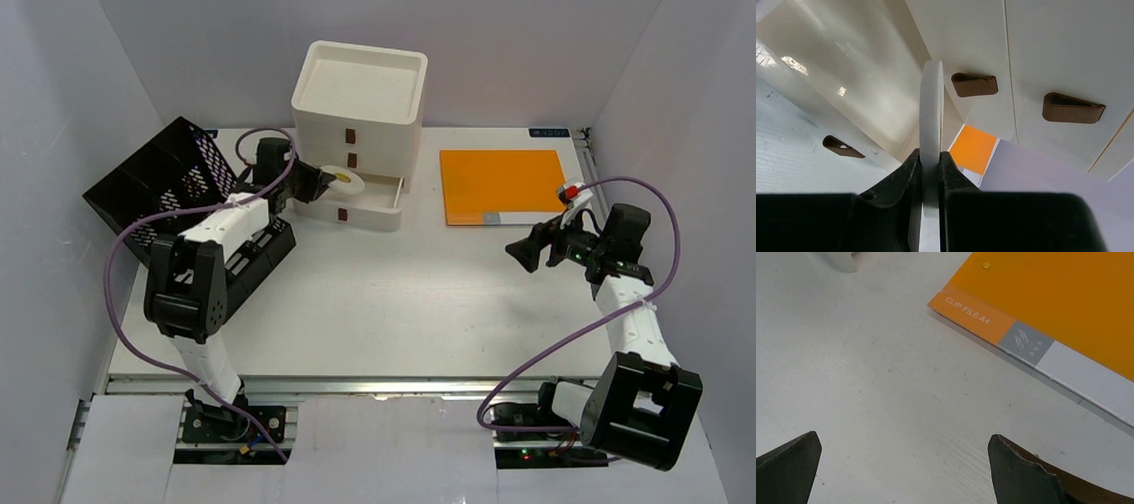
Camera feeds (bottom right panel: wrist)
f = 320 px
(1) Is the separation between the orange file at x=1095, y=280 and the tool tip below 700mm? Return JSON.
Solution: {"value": true}
